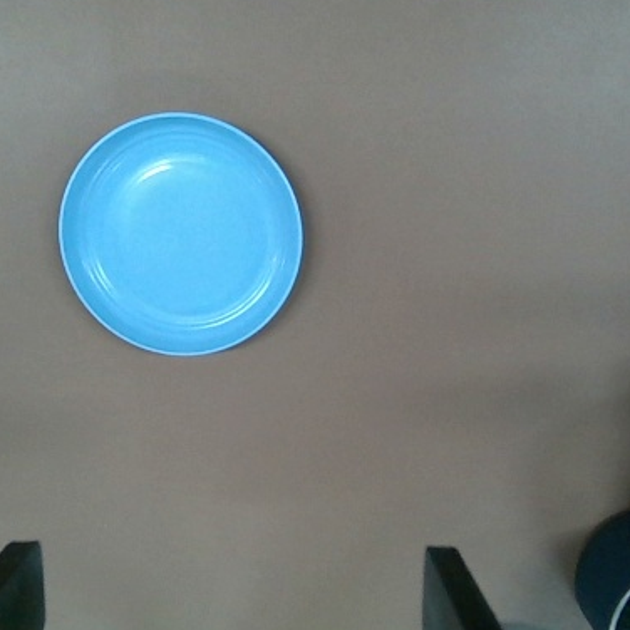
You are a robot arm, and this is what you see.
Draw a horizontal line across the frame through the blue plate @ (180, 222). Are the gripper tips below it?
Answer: yes
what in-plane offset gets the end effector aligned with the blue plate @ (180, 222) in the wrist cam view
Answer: 7.1 centimeters to the left, 10.2 centimeters up
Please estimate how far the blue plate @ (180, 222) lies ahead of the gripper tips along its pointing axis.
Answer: 39.6 centimeters
